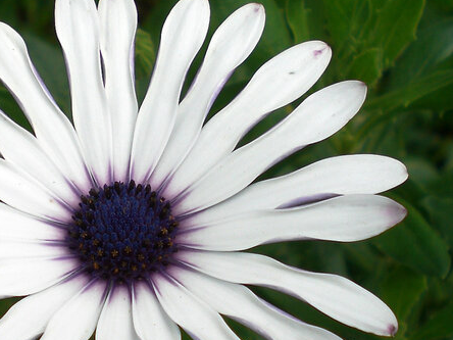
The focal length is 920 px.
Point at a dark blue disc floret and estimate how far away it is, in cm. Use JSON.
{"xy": [122, 232], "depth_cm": 10.9}
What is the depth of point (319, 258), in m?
0.123
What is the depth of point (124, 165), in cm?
11.0
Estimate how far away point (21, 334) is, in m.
0.094
